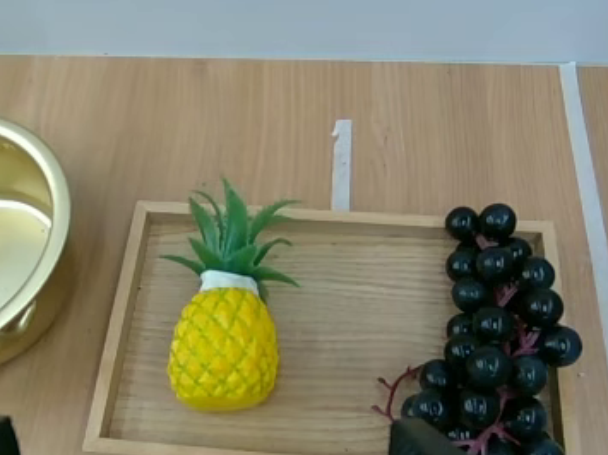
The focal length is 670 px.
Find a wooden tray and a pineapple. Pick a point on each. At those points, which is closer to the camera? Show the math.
Wooden tray: at (367, 312), depth ~ 40.0 cm
Pineapple: at (223, 366), depth ~ 32.9 cm
Depths: 32.9 < 40.0
Closer: pineapple
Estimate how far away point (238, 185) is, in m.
0.457
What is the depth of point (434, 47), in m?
0.488
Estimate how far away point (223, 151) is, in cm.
47.1
